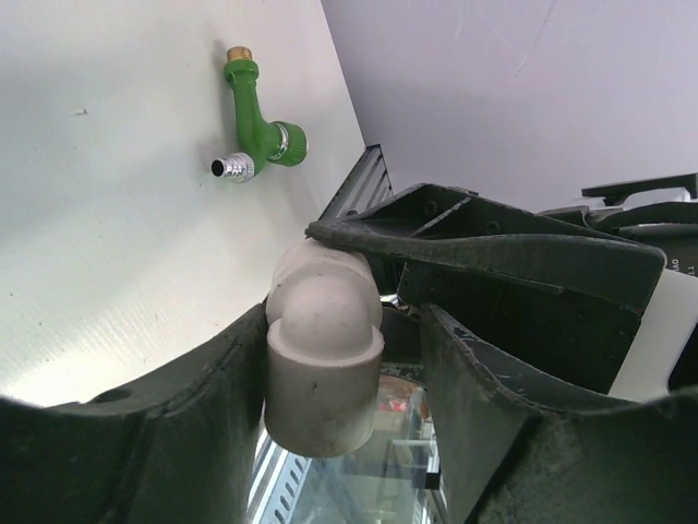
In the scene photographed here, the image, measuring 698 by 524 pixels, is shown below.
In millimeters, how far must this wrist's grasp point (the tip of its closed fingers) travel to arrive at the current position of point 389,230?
35

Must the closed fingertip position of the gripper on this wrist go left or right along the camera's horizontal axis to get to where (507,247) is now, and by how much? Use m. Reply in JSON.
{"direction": "right", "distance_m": 0.058}

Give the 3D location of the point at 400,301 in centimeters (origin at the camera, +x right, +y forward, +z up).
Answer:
(2.5, 21.8, -2.0)

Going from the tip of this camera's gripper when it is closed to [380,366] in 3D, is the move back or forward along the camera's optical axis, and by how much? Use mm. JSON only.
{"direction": "back", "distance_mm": 29}

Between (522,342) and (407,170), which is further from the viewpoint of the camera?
(407,170)

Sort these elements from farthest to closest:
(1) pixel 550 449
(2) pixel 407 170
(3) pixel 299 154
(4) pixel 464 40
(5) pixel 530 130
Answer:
1. (2) pixel 407 170
2. (5) pixel 530 130
3. (4) pixel 464 40
4. (3) pixel 299 154
5. (1) pixel 550 449

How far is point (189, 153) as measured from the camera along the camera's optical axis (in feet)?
0.970

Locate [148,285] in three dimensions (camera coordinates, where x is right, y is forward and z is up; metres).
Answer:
(-0.120, 0.250, -0.013)

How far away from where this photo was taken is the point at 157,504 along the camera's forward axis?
0.221ft

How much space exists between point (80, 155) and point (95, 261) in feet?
0.182

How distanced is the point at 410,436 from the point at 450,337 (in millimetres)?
636

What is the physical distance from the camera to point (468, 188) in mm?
730

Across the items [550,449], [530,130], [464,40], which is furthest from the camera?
[530,130]

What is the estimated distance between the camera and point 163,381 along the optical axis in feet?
0.275

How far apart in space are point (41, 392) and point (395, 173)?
0.637 meters

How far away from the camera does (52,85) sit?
0.210 metres

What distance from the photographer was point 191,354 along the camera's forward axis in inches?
3.96

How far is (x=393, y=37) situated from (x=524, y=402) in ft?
2.169

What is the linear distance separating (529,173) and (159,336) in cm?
62.5

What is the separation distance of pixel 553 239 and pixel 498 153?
0.583 m

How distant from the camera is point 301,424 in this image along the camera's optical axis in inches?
4.49

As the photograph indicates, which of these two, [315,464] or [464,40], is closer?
[315,464]

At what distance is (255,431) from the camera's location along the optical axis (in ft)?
0.405

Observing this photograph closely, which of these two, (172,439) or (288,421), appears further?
(288,421)

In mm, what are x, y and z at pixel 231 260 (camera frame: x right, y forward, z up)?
(-92, 325, 2)

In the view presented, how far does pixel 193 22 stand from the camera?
0.317 meters

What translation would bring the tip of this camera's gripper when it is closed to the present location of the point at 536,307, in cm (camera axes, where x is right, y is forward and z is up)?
(7.9, 2.8, 0.0)
